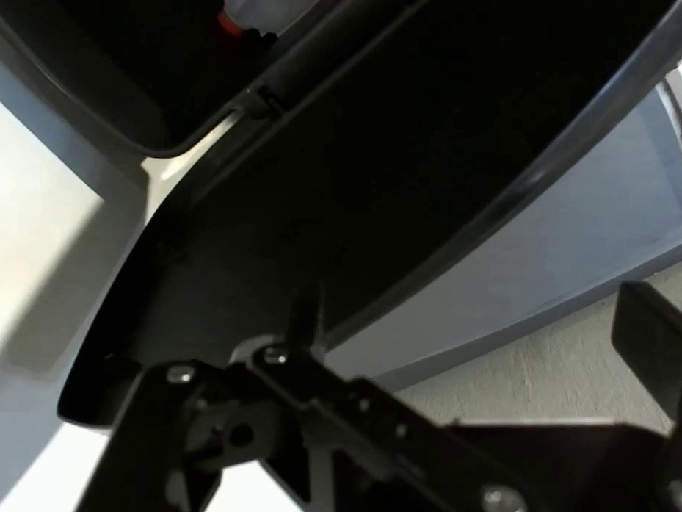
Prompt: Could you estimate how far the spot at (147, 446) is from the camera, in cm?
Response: Roughly 9.0 cm.

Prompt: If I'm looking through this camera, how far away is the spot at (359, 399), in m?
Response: Roughly 0.094 m.

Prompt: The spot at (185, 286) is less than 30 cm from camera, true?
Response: No.

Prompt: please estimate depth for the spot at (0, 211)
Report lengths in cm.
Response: Roughly 44.1 cm.

